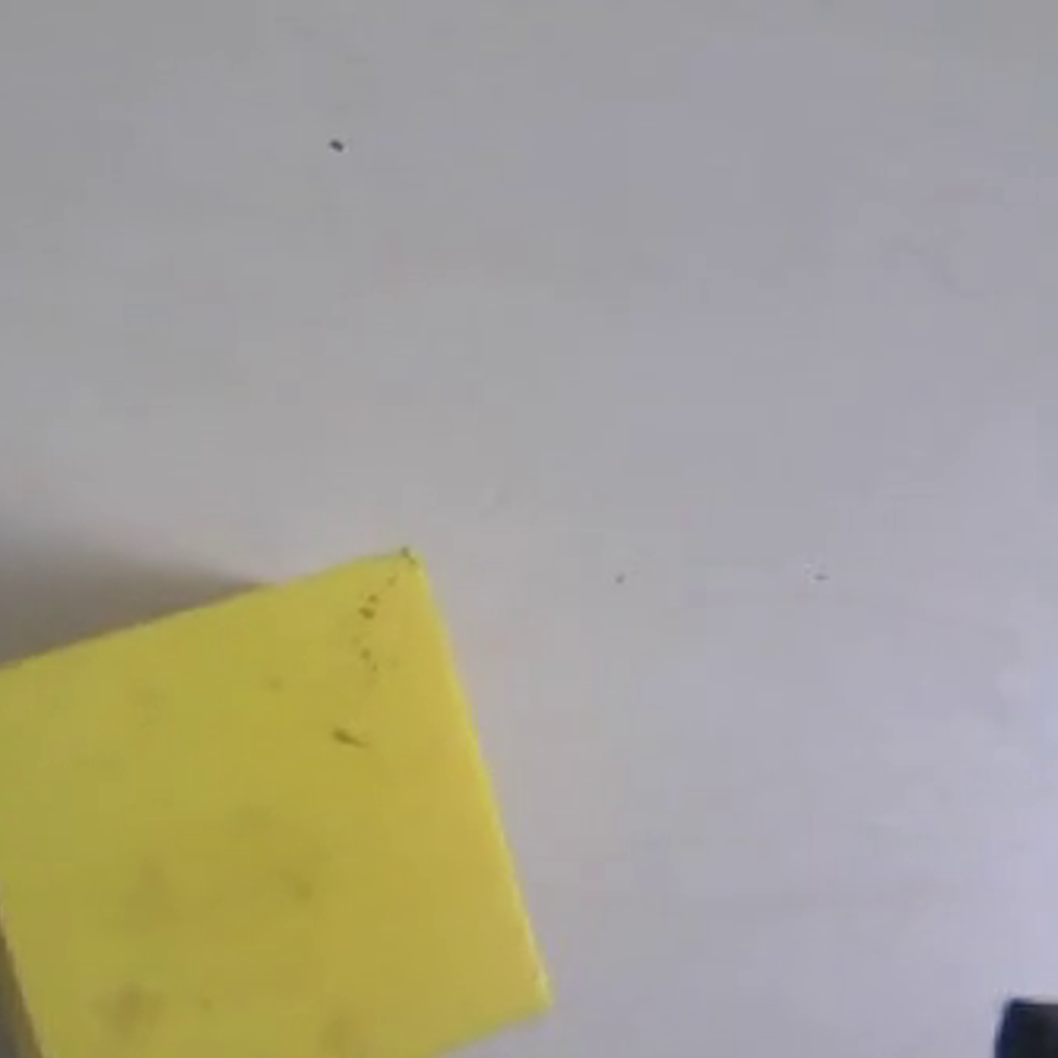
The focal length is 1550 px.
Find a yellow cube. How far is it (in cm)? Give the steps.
Pixel: (226, 809)
Endpoints: (1, 946), (492, 798)
Size in pixels = sqrt((492 - 1)**2 + (946 - 798)**2) = 513 px
Actual size ~ 5.9 cm
Depth = focal length * actual size / size in pixels = 1550 * 5.9 / 513 = 17.8 cm
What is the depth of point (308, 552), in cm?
24.5
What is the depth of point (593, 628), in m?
0.260
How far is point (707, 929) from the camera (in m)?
0.265
